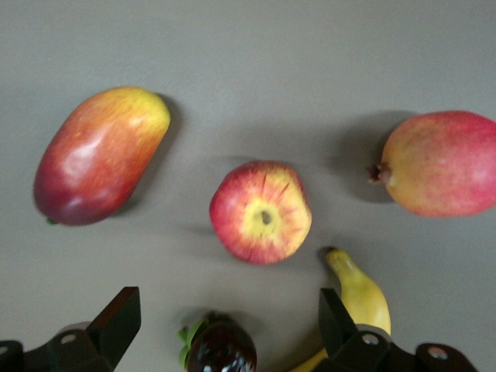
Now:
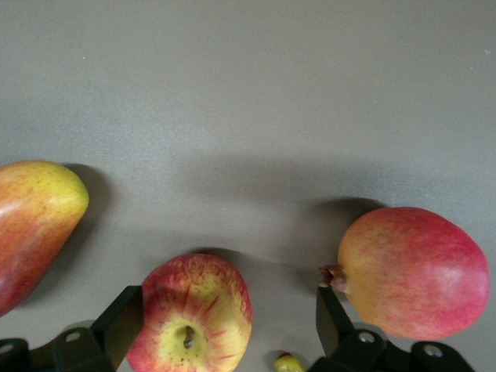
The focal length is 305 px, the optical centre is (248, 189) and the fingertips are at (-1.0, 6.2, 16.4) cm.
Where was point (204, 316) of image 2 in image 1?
[279, 197]
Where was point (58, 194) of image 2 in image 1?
[150, 111]
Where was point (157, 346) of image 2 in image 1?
[242, 223]
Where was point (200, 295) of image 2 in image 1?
[275, 182]
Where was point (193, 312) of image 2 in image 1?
[270, 194]
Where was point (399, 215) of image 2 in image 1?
[438, 113]
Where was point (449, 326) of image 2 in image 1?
[481, 197]
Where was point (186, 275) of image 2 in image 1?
[260, 169]
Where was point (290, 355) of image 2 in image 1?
[339, 249]
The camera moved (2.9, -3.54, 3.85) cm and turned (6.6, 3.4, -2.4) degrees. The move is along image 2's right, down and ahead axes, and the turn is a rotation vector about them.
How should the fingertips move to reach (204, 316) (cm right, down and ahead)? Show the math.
In image 1: (279, 197)
Lens distortion: small
Corrected for the turn = (279, 197) rotated by (-6.6, -3.4, 2.4) degrees = (260, 233)
Shift in y = 233 − 316 = -83 px
Pixels from centre = 233 − 189 = 44 px
Depth = (focal length × move down − pixels from centre × move ahead) / shift = (305 × (-3.54) − 44 × 3.85) / (-83) = (-1079.7 − 169.4) / (-83) = -1249.1 / (-83) = 15.0 cm
Right of the camera = (x − centre x) × depth / focal length = (204 − 248) × 15.0 / 305 = -2.2 cm
Down from the camera = (y − centre y) × depth / focal length = (316 − 189) × 15.0 / 305 = 6.2 cm
From the fingertips = (right, down, depth) − fingertips = (-2.2, 6.2, 15.0) − (-1.0, 6.2, 16.4) = (-1.2, 0.0, -1.4) cm
Is that point where the fingertips would close? yes
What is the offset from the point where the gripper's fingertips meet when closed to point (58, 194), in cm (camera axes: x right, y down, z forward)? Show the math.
In image 1: (150, 111)
Lens distortion: small
Corrected for the turn = (150, 111) rotated by (-6.6, -3.4, 2.4) degrees = (135, 142)
Shift in x = 135 − 58 = 77 px
Pixels from centre = 135 − 248 = -113 px
Depth = (focal length × move right − pixels from centre × move ahead) / shift = (305 × 2.9 − (-113) × 3.85) / 77 = (884.5 − (-435.05)) / 77 = 1319.55 / 77 = 17.1 cm
Right of the camera = (x − centre x) × depth / focal length = (58 − 248) × 17.1 / 305 = -10.7 cm
Down from the camera = (y − centre y) × depth / focal length = (194 − 189) × 17.1 / 305 = 0.3 cm
From the fingertips = (right, down, depth) − fingertips = (-10.7, 0.3, 17.1) − (-1.0, 6.2, 16.4) = (-9.7, -5.9, 0.7) cm
Is that point where the fingertips would close? no
